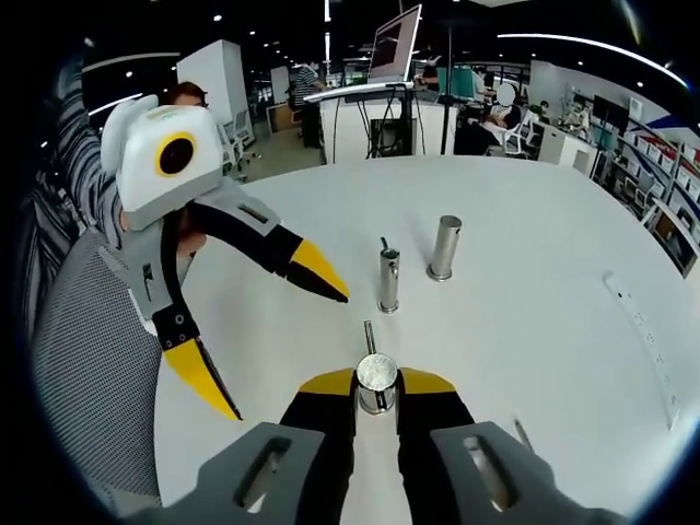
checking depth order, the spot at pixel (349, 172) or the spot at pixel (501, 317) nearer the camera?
Should be the spot at pixel (501, 317).
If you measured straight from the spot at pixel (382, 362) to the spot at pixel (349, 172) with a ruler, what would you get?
I'd say 40.1 centimeters.
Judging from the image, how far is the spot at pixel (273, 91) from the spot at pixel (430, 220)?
~530.4 centimeters
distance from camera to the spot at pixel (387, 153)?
236.8 centimeters.
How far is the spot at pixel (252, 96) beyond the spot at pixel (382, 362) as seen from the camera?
That's about 330.0 centimeters.
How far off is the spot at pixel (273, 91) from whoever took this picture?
Estimated at 357.2 centimeters.
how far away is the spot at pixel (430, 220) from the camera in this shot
Close to 29.9 centimeters.
